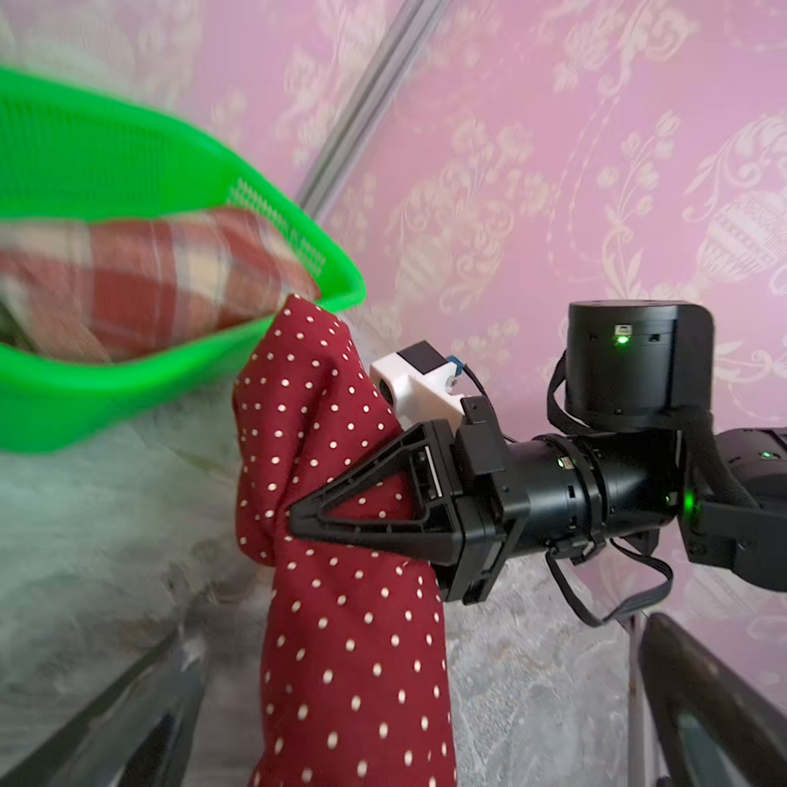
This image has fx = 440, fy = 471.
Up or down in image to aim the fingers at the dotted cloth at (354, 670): down
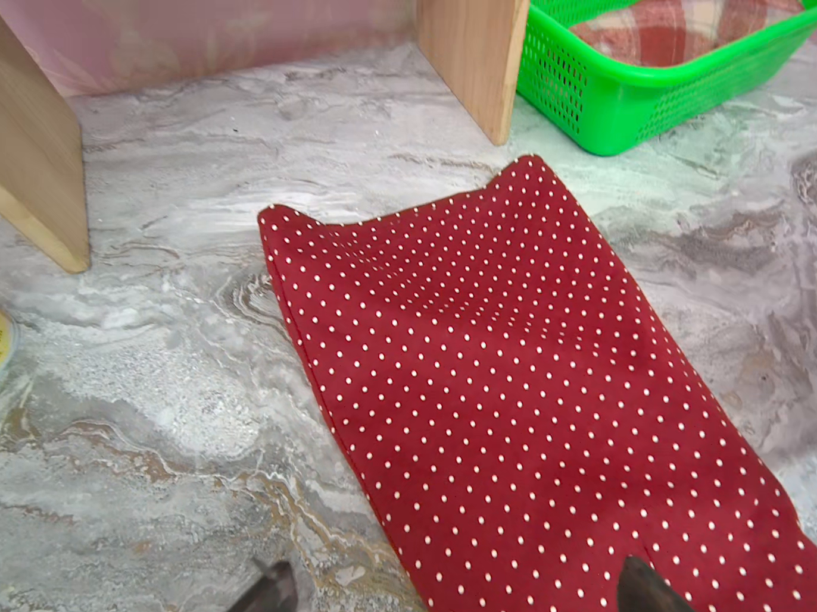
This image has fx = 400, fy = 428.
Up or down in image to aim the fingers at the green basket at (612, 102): up
